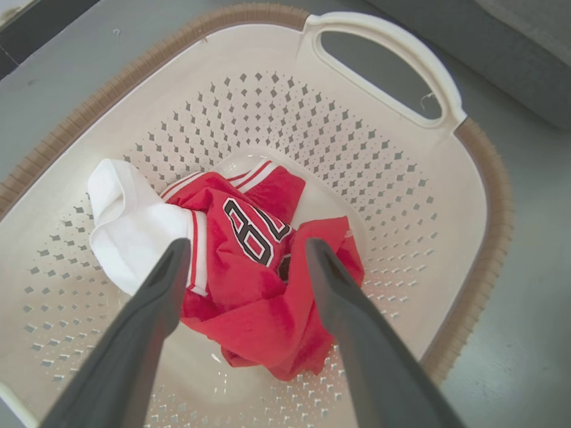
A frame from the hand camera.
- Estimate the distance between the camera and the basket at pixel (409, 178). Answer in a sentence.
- The camera's distance to the basket at pixel (409, 178) comes out to 20.6 centimeters.
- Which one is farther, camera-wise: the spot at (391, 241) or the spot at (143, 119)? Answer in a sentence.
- In terms of distance to the camera, between the spot at (391, 241) and the spot at (143, 119) the larger belongs to the spot at (391, 241).
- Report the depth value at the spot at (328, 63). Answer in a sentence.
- The camera depth at the spot at (328, 63) is 19.0 centimeters.
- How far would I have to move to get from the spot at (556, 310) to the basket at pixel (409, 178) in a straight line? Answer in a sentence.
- The basket at pixel (409, 178) lies at a distance from the spot at (556, 310) of about 20.7 centimeters.
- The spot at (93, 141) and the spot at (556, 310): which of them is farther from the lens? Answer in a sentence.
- Of the spot at (93, 141) and the spot at (556, 310), the one farther from the camera is the spot at (556, 310).
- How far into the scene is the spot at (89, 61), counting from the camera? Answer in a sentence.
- The spot at (89, 61) lies at roughly 35.3 centimeters from the camera.
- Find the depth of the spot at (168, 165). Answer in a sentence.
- From the lens, the spot at (168, 165) is about 24.4 centimeters away.
